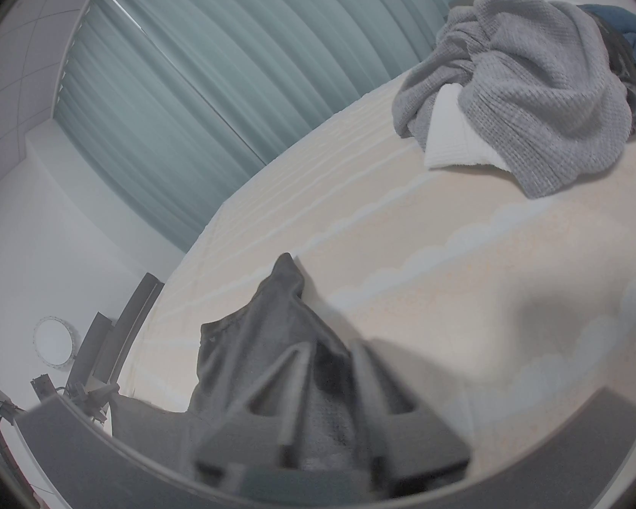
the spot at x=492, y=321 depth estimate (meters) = 0.06
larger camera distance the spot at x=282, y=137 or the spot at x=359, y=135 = spot at x=282, y=137
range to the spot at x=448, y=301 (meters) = 0.08
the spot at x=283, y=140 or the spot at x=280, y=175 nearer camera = spot at x=280, y=175
